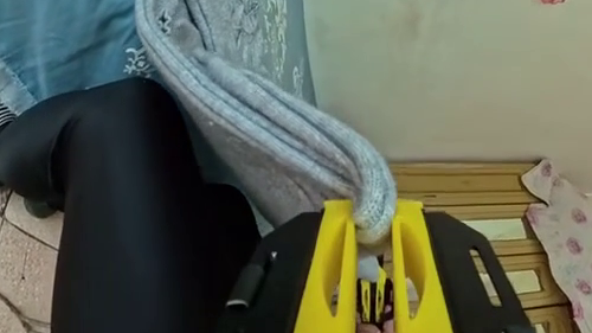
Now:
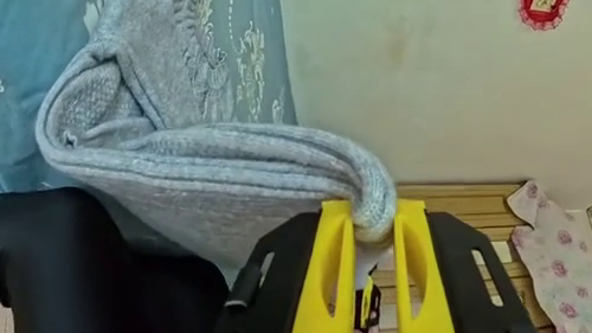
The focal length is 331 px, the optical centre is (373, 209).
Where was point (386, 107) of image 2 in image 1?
[402, 81]
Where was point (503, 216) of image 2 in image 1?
[518, 193]
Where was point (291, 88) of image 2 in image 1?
[310, 60]
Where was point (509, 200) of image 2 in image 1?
[524, 178]
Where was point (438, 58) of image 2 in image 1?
[452, 31]
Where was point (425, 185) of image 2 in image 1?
[442, 163]
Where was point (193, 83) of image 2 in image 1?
[231, 18]
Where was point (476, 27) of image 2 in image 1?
[488, 1]
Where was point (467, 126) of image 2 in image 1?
[481, 101]
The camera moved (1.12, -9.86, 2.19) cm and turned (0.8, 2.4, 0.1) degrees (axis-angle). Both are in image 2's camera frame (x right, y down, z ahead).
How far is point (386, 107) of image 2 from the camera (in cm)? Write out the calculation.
Match in image 1: (402, 81)
Lens distortion: too large to triangulate
Estimated depth ≈ 127.1 cm
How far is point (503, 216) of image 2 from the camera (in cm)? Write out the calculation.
Match in image 1: (518, 193)
Lens distortion: too large to triangulate
Estimated depth ≈ 170.0 cm
